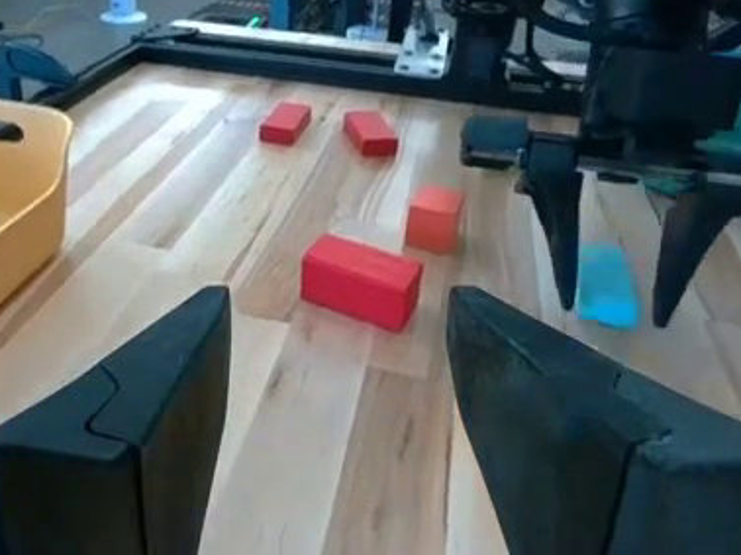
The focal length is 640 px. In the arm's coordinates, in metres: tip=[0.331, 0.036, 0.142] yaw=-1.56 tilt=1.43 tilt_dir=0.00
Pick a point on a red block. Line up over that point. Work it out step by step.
Red block: pixel (359, 281)
Going straight down, the gripper lands: below the picture
Offset right in the picture ≈ 0.031 m
Offset up in the picture ≈ 0.189 m
Picture right, in the arm's axes = (cos(yaw), sin(yaw)) = (cos(-1.56), sin(-1.56)) = (0.011, -1.000)
Picture up, in the arm's axes = (-sin(yaw), cos(yaw)) = (1.000, 0.011)
Move = offset right · picture right + offset up · picture up = 0.031 · (0.011, -1.000) + 0.189 · (1.000, 0.011) = (0.189, -0.029) m
New position = tip + move = (0.331, 0.036) + (0.189, -0.029) = (0.520, 0.007) m
Distance to move = √(0.189² + (-0.029)²) = 0.191 m
Lined up before the move (within 0.02 m)? 0.191 ≥ 0.02, so no
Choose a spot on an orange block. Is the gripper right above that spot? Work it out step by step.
Orange block: pixel (434, 218)
Going straight down, the gripper lands: below the picture
Offset right in the picture ≈ 0.084 m
Offset up in the picture ≈ 0.259 m
Picture right, in the arm's axes = (cos(yaw), sin(yaw)) = (cos(-1.56), sin(-1.56)) = (0.011, -1.000)
Picture up, in the arm's axes = (-sin(yaw), cos(yaw)) = (1.000, 0.011)
Move = offset right · picture right + offset up · picture up = 0.084 · (0.011, -1.000) + 0.259 · (1.000, 0.011) = (0.260, -0.081) m
New position = tip + move = (0.331, 0.036) + (0.260, -0.081) = (0.591, -0.045) m
Distance to move = √(0.260² + (-0.081)²) = 0.272 m
Lined up (within 0.02 m)? 0.272 ≥ 0.02, so no
